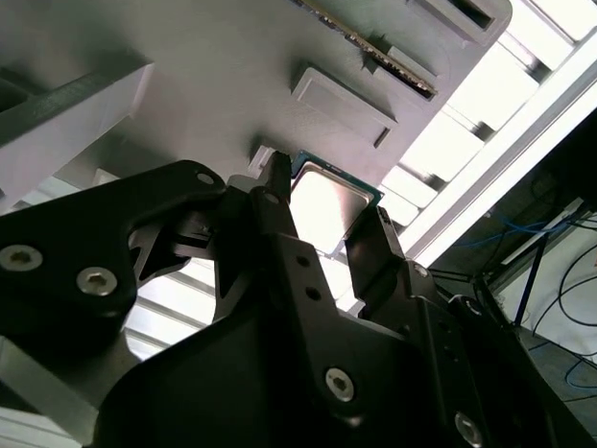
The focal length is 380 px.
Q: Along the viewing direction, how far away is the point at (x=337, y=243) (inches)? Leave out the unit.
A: 6.4
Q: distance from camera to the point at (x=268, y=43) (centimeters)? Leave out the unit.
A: 19.0
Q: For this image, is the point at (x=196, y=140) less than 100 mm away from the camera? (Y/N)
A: N
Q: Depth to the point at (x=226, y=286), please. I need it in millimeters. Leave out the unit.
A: 102
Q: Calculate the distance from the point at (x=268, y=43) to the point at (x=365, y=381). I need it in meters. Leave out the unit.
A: 0.172
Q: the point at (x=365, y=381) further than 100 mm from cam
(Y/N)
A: N
